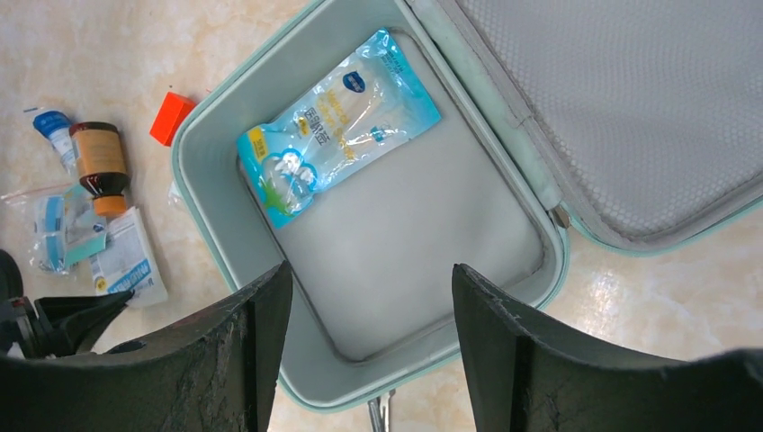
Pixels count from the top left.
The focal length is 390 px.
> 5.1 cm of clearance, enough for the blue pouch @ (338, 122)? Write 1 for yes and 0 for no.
0
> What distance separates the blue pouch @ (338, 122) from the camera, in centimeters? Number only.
33.0
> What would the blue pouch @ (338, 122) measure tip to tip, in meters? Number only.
0.174
